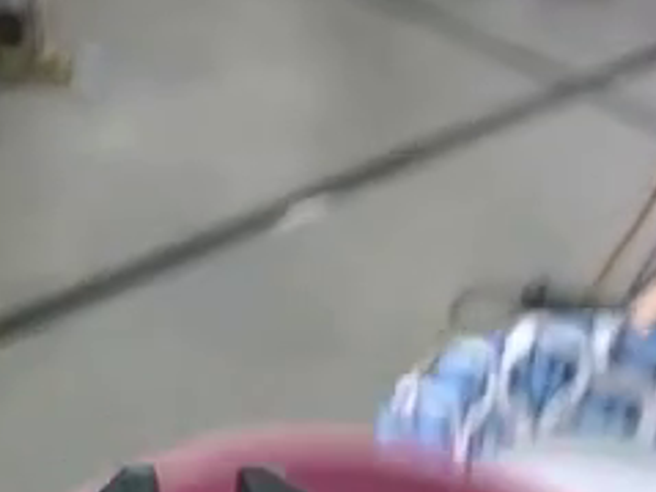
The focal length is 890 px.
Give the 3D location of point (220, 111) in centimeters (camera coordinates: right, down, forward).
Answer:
(-32.9, -40.2, 273.1)

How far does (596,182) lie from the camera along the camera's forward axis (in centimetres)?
276.2

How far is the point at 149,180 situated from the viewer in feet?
7.761

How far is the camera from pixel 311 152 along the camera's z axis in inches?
103.26

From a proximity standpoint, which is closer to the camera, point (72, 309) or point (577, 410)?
point (577, 410)

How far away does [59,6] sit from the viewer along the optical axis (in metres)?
3.157

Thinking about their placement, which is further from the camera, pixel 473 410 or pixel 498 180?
pixel 498 180

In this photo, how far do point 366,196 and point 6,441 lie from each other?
1260 millimetres

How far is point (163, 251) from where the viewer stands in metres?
2.117

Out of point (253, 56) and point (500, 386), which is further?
point (253, 56)

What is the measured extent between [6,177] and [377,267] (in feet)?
3.202

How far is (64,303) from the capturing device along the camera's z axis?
1895 mm

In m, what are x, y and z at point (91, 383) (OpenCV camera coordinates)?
(-0.468, 0.271, 1.717)

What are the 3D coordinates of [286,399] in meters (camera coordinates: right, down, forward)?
(-0.085, 0.309, 1.802)

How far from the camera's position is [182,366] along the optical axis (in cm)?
181.2

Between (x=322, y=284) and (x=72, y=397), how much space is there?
0.693m

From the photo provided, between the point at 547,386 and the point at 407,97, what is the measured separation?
2.731m

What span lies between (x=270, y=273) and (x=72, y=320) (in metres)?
0.497

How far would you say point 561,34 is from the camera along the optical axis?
360.7 centimetres

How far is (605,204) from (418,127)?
0.564m

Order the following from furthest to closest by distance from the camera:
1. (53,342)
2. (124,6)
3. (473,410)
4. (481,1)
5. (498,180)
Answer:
1. (481,1)
2. (124,6)
3. (498,180)
4. (53,342)
5. (473,410)

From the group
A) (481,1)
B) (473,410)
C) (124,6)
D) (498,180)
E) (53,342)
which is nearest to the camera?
(473,410)

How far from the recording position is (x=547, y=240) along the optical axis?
2.474m
